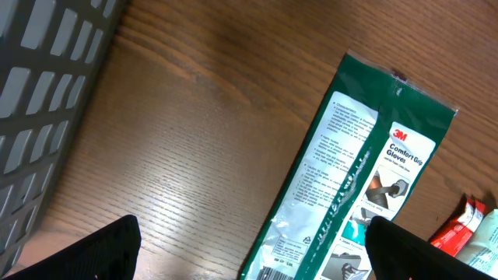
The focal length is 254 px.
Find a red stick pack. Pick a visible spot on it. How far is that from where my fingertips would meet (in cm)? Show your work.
Where the fingertips would meet: at (248, 230), depth ≈ 9.5 cm
Red stick pack: at (460, 226), depth ≈ 28.3 cm
Ahead = object depth - fingertip depth = 28.3 - 9.5 = 18.8 cm
Right of the fingertips ≈ 23.8 cm
Down from the fingertips ≈ 6.3 cm
Total distance = √(ahead² + right² + down²) = √(18.8² + 23.8² + 6.3²) = 31.0 cm
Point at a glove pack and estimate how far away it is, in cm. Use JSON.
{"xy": [358, 179], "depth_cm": 25.7}
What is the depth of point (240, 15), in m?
0.238
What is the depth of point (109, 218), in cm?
24.9
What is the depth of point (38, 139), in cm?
15.8
